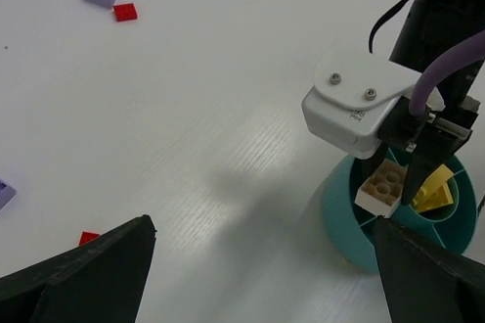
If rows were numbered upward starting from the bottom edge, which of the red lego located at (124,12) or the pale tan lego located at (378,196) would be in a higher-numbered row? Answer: the red lego
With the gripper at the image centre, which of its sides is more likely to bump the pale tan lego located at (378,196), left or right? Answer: right
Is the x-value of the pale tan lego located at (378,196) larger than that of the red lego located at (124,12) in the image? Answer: yes
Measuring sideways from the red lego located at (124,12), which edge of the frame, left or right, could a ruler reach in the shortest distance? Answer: left
